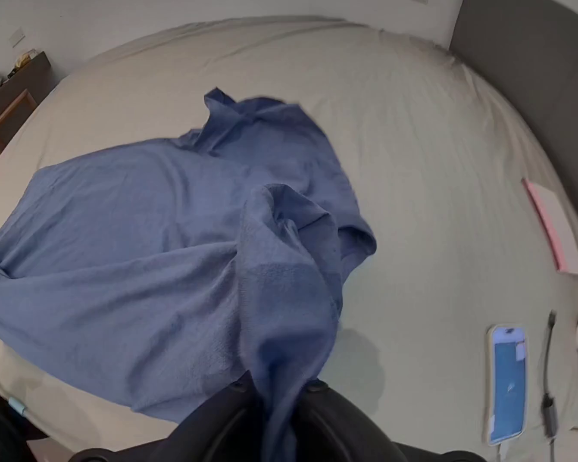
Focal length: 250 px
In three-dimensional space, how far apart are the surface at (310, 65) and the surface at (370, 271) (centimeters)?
54.0cm
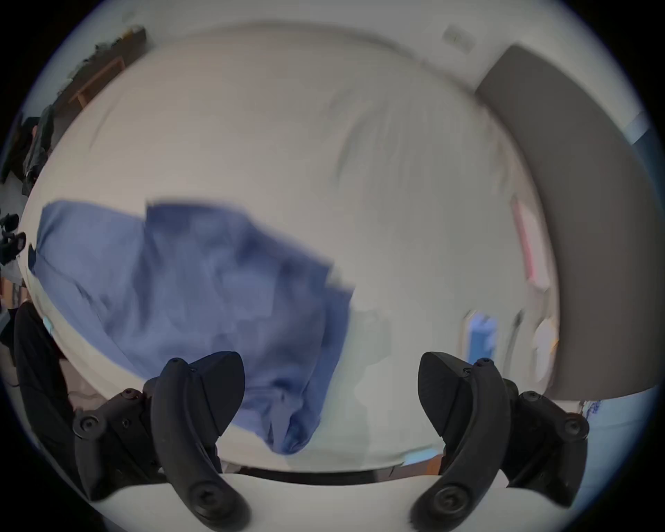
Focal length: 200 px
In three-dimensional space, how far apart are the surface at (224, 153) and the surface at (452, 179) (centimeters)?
36.5cm
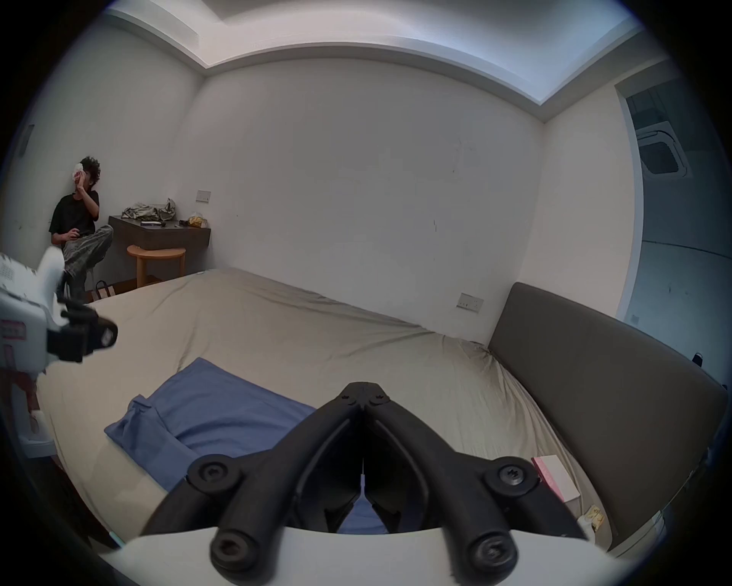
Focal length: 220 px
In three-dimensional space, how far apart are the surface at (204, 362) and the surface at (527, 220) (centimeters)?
186.8cm
